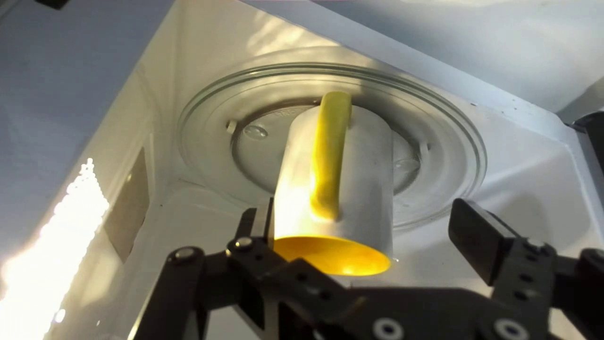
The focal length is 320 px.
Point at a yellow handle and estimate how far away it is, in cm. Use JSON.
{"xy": [336, 102], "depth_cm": 18.2}
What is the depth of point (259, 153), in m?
0.30
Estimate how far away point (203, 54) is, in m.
0.21
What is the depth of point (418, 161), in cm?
27.3
